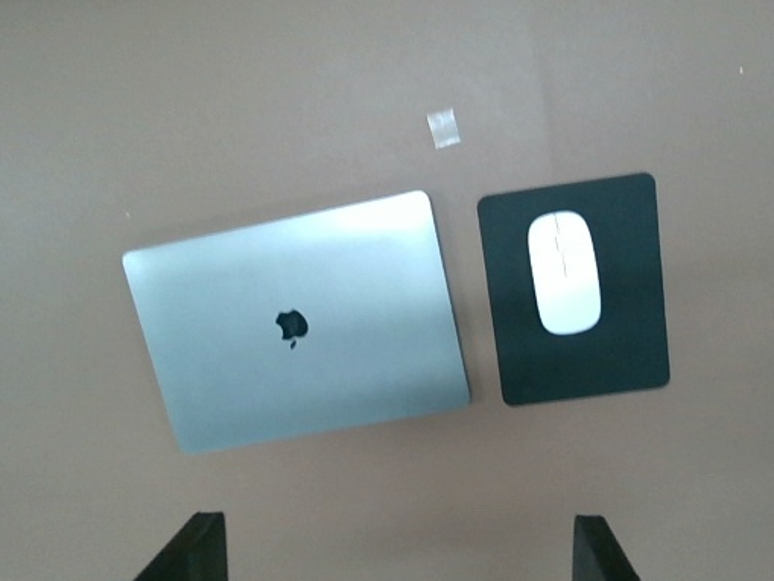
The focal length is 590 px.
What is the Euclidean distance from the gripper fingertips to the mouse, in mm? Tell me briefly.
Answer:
About 421 mm.
